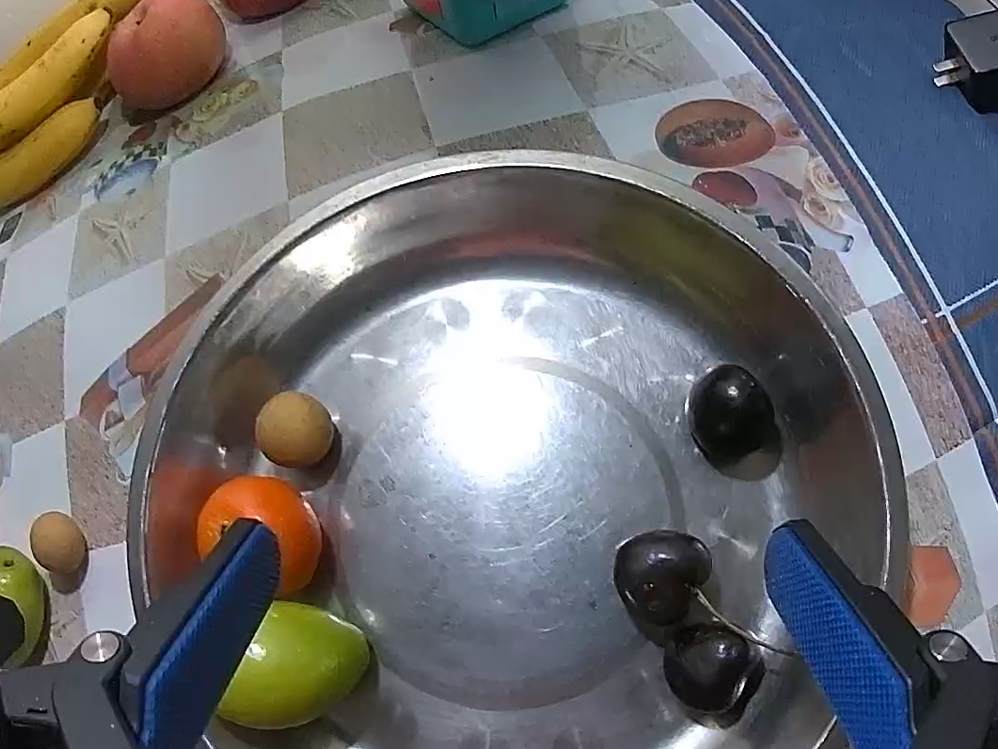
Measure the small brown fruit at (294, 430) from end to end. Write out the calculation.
Real size ≈ 2.4 cm
Endpoints: (294, 391), (294, 467)
Size in pixels = 467 - 391 = 76 px
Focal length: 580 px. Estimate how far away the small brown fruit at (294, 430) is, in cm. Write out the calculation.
Distance from the camera = focal length × real size / size in pixels = 580 × 2.4 / 76 = 18.3 cm
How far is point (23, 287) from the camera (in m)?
0.23
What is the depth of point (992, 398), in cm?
16.7
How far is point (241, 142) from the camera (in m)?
0.24
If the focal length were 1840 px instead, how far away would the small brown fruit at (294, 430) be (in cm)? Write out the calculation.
Distance from the camera = focal length × real size / size in pixels = 1840 × 2.4 / 76 = 58.1 cm
